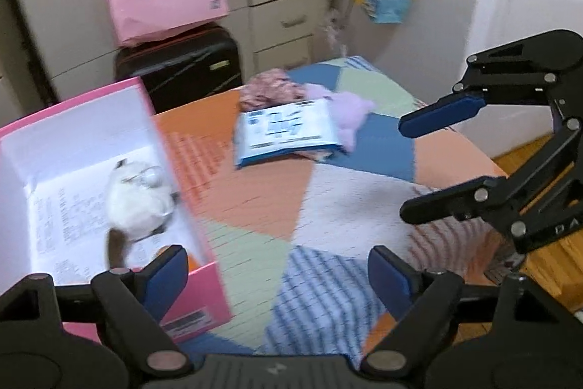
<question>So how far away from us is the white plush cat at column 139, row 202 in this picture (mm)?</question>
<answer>I'd estimate 355mm.</answer>
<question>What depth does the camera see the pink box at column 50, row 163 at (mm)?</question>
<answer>Its depth is about 437mm.</answer>
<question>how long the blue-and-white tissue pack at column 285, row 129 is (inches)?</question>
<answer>I make the blue-and-white tissue pack at column 285, row 129 about 5.0in.</answer>
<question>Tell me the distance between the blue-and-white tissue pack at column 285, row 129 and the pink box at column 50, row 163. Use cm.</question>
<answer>Roughly 31.4cm.</answer>
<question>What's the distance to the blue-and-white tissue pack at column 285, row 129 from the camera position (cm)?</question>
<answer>About 45.2cm.</answer>
